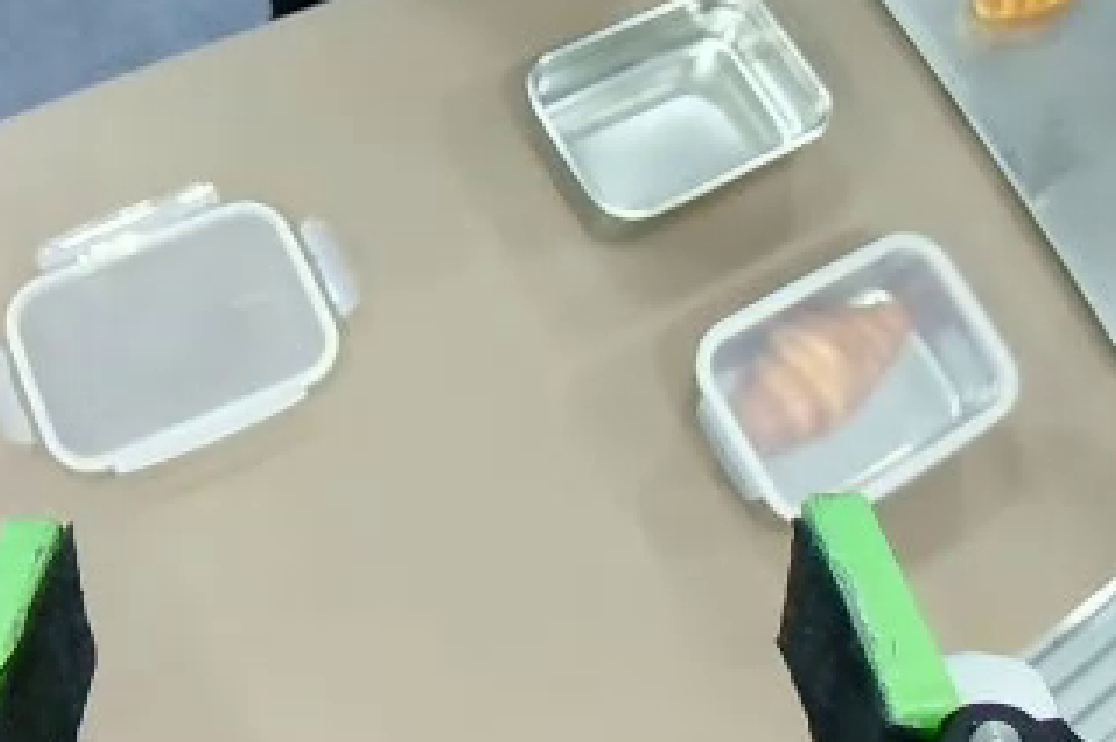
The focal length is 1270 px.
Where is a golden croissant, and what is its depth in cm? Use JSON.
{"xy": [823, 362], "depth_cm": 77.3}
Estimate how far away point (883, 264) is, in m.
0.769
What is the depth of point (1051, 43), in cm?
91.4
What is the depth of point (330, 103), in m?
0.837
